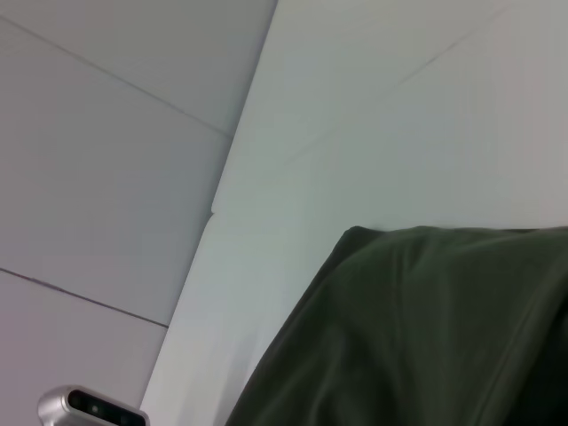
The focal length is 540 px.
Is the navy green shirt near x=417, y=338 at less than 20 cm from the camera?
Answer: no
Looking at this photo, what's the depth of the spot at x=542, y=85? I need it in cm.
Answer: 35.6 cm
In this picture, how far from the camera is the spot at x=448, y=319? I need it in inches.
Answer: 12.1 in
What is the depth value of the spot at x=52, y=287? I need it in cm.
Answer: 82.9 cm
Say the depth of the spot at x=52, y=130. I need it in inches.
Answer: 34.9 in
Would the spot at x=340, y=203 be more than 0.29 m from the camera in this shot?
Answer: yes
